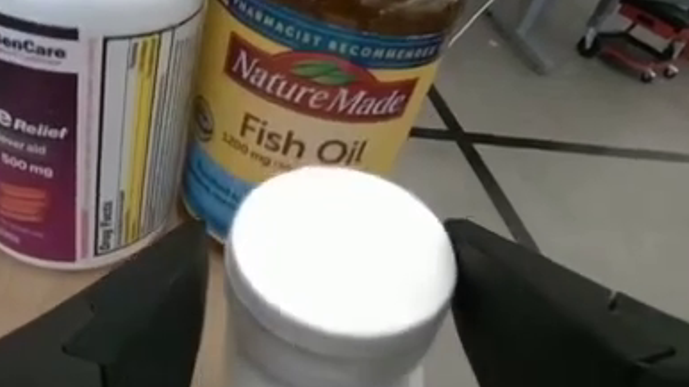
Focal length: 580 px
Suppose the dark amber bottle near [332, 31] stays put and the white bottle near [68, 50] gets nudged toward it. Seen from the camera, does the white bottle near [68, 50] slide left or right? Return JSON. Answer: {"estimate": "right"}
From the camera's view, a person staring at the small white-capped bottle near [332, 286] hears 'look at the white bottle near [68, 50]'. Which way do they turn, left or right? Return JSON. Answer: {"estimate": "left"}
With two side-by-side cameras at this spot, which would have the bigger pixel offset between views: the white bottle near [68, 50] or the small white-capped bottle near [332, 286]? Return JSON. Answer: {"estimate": "the small white-capped bottle"}
